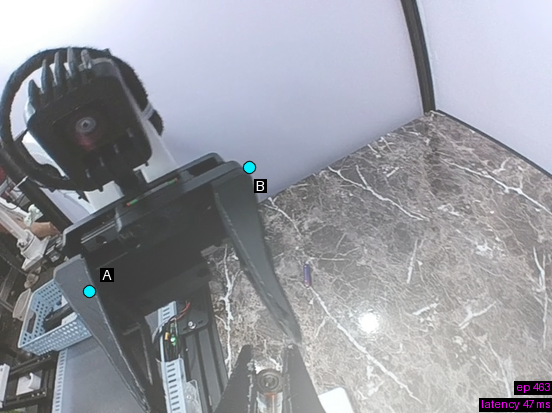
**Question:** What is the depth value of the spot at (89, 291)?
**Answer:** 4 inches or so.

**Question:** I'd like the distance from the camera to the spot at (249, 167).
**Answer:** It's roughly 27 inches from the lens.

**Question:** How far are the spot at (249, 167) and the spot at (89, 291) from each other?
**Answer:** Approximately 24 inches.

